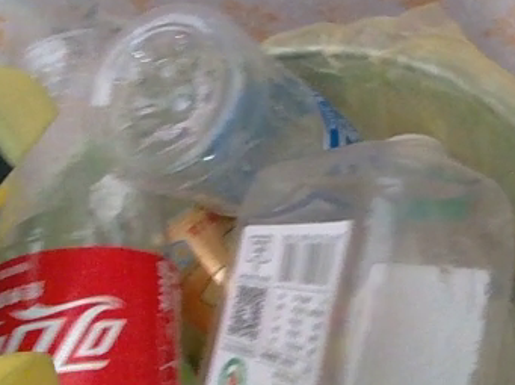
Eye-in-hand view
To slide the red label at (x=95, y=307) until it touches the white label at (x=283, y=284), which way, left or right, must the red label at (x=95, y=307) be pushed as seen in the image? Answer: right
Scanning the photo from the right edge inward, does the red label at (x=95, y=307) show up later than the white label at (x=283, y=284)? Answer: yes
